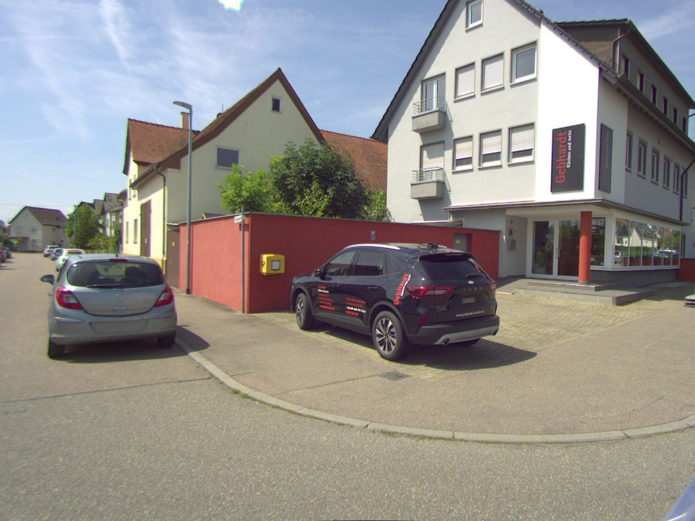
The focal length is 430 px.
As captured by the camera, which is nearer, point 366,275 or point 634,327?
point 366,275

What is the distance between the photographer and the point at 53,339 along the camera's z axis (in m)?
6.15

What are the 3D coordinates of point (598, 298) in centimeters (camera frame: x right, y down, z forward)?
(712, 104, 1190)

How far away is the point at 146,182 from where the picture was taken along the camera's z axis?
23804 mm

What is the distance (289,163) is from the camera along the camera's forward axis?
14726 millimetres

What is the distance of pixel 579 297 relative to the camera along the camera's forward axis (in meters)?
12.3

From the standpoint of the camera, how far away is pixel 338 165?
51.1 feet

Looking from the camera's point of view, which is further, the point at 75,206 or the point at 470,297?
the point at 75,206

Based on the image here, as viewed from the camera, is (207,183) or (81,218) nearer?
(207,183)

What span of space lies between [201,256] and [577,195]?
482 inches

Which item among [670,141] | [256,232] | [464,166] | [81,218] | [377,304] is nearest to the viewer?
[377,304]

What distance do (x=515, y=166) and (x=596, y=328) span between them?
7.96 m

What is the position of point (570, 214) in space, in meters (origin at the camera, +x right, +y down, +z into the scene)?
(8.14, -1.62, 15.36)

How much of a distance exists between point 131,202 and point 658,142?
2974 centimetres

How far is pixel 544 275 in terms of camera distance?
16216 mm

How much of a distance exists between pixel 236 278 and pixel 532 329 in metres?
7.23

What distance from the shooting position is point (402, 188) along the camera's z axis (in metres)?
19.4

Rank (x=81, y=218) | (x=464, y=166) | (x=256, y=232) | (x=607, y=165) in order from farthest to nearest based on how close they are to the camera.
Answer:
(x=81, y=218)
(x=464, y=166)
(x=607, y=165)
(x=256, y=232)

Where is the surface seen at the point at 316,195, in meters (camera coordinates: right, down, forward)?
(-0.90, -1.82, 12.52)

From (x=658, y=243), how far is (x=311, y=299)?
1894 cm

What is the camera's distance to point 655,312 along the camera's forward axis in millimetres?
10273

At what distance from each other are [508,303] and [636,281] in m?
7.99

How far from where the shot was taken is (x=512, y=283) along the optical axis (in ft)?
48.3
